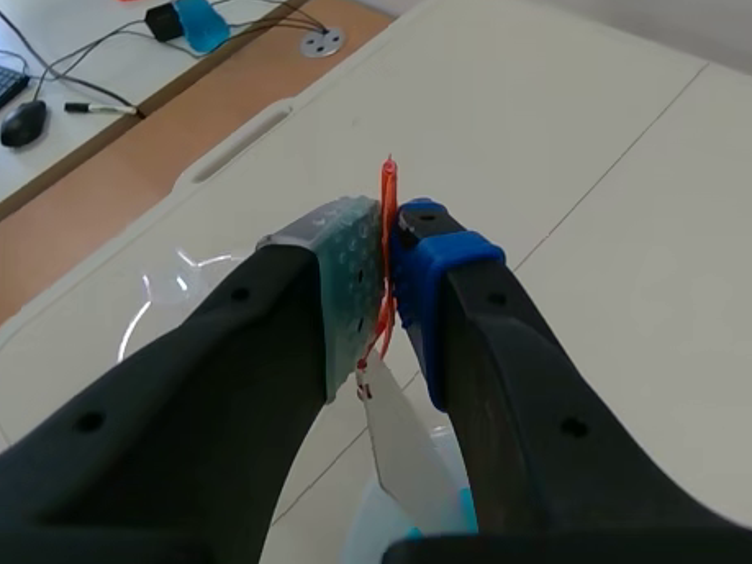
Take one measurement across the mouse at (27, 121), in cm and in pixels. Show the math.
Actual size ≈ 8.3 cm
Opposite edges: (1, 143), (46, 107)
Size in the image = sqrt((46 - 1)^2 + (143 - 107)^2) = 58 px
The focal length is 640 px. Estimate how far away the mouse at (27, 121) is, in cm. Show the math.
Distance from the camera = focal length * actual size / size in the image = 640 * 8.3 / 58 = 91.6 cm
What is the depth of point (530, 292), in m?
0.407
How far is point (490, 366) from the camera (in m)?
0.078
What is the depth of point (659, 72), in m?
0.506
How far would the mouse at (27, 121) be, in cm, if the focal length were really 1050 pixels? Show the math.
Distance from the camera = focal length * actual size / size in the image = 1050 * 8.3 / 58 = 150.3 cm
